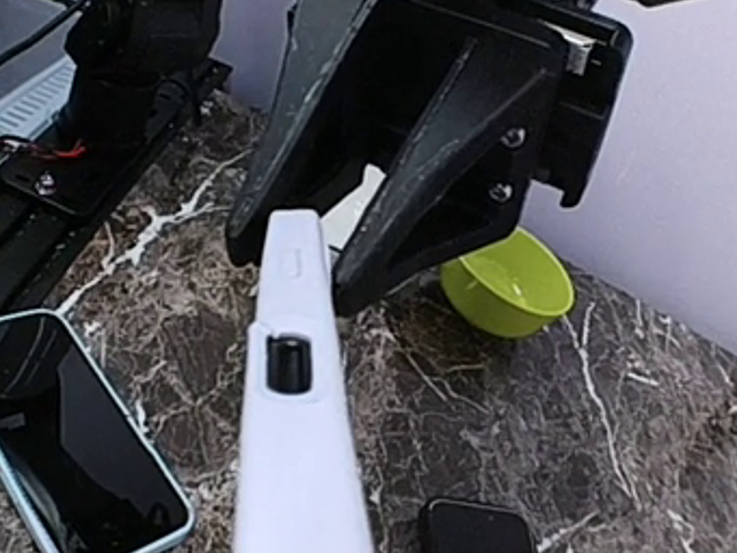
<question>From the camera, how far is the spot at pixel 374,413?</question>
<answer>~45.4 cm</answer>
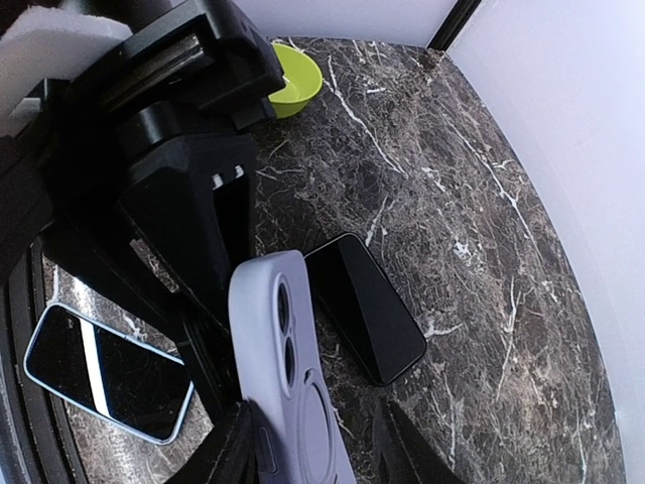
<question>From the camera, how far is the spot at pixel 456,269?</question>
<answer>~39.1 cm</answer>
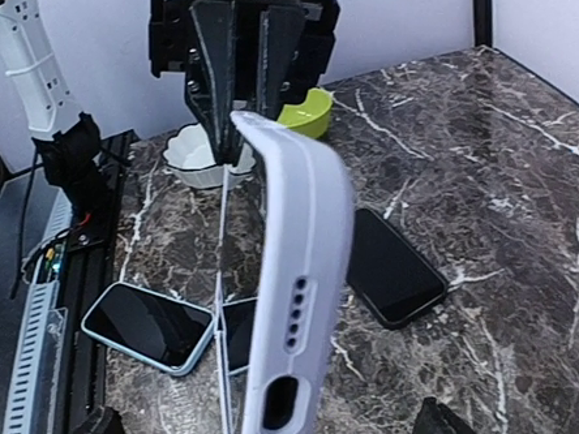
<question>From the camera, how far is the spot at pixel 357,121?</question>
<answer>~65.3 cm</answer>
